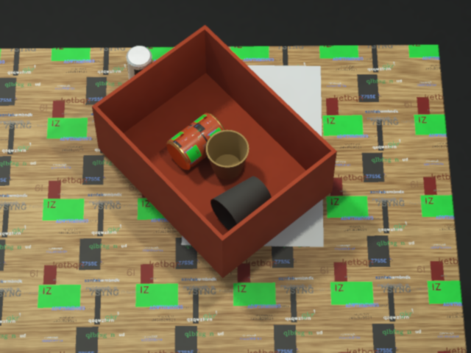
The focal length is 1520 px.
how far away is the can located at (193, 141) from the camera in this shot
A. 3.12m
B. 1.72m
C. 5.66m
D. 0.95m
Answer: A
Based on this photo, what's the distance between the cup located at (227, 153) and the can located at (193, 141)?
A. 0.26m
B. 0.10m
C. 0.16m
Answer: B
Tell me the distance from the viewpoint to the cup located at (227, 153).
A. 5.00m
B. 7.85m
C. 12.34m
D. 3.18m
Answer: D
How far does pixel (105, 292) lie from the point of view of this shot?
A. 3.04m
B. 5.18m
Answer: A
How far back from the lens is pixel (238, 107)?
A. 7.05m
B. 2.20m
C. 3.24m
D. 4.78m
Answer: C
